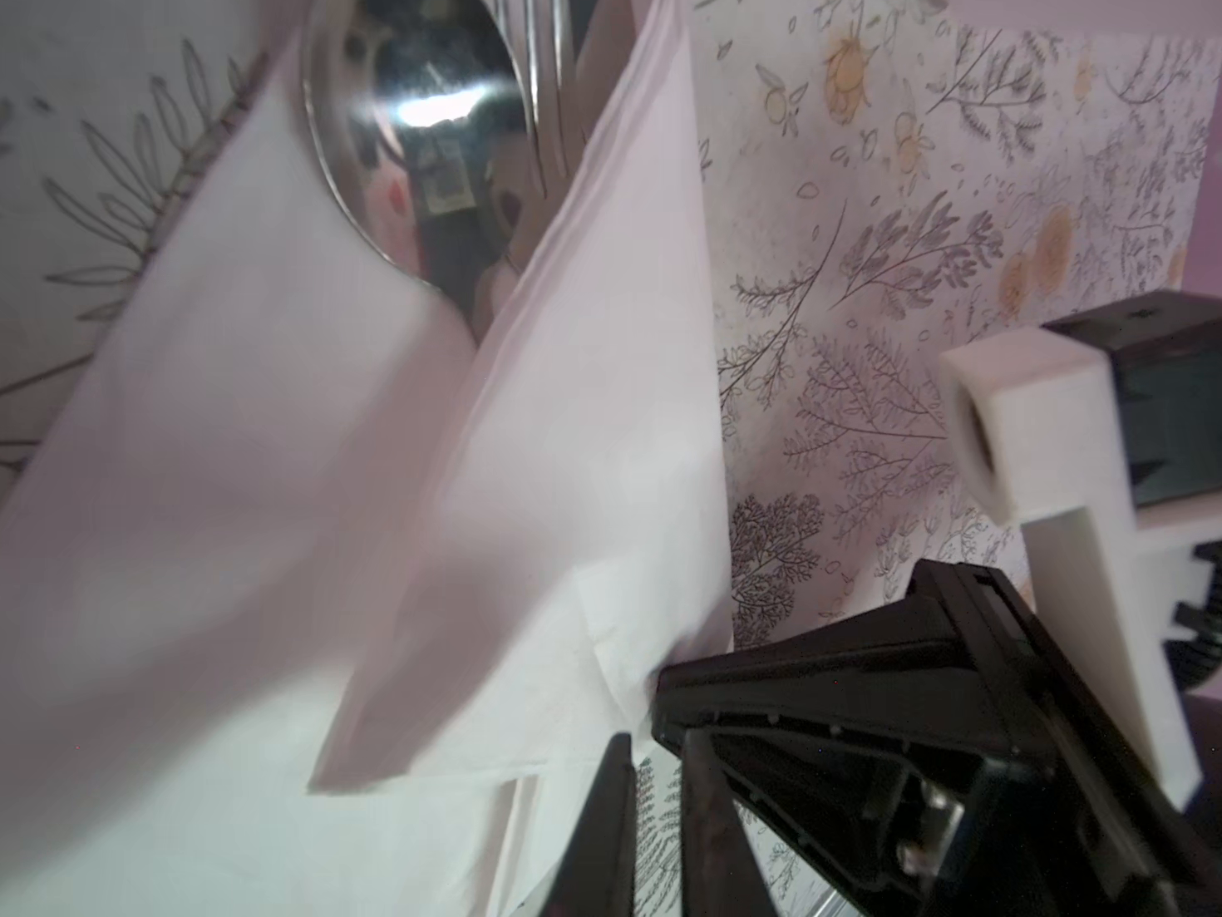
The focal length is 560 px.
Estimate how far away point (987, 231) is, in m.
0.224
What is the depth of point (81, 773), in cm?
8.7
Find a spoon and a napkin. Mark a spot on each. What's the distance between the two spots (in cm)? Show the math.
Spoon: pixel (411, 73), depth: about 9.3 cm
Napkin: pixel (238, 572), depth: about 9.4 cm
Gap in the image plane: about 8.3 cm
Depth gap = 9.4 - 9.3 = 0.1 cm
Distance = sqrt(gap in the image plane^2 + depth gap^2) = sqrt(8.3^2 + 0.1^2) = 8.3 cm
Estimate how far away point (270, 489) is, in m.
0.095
